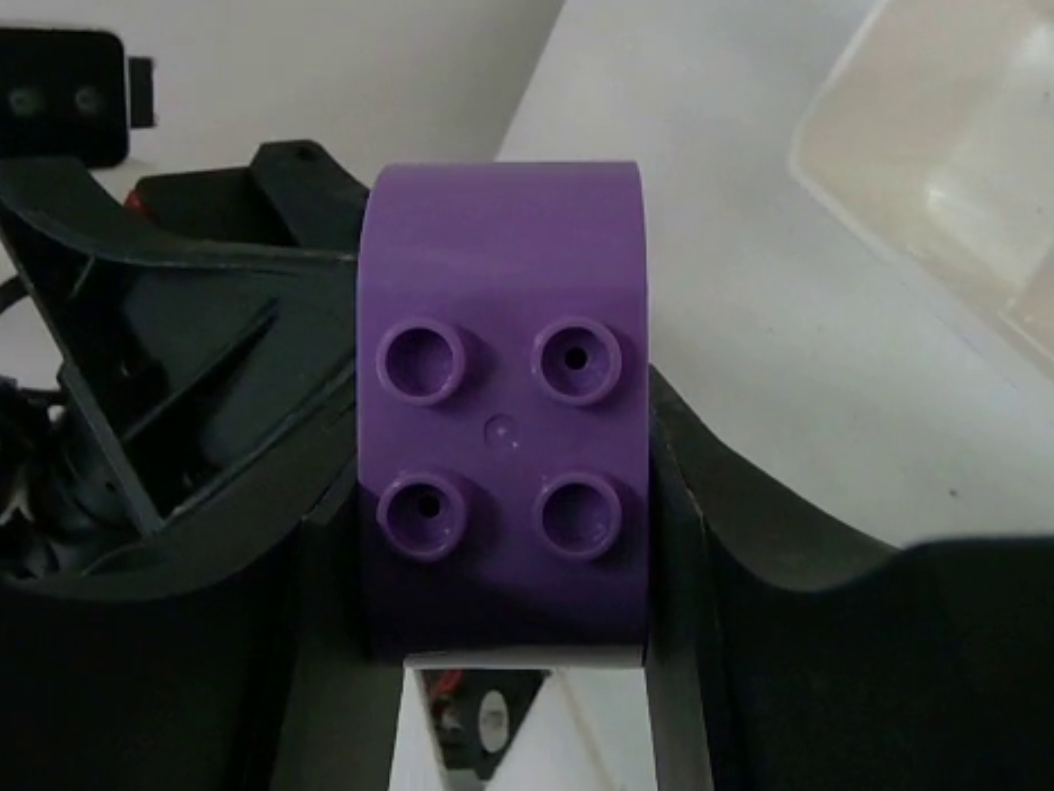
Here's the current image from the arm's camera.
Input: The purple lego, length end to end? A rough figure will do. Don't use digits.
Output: Fifty-five millimetres
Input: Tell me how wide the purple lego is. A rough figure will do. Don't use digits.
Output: Thirty-one millimetres
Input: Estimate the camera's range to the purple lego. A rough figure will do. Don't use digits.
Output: Ninety-five millimetres
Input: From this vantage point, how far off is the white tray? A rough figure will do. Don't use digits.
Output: Two hundred eighty-nine millimetres
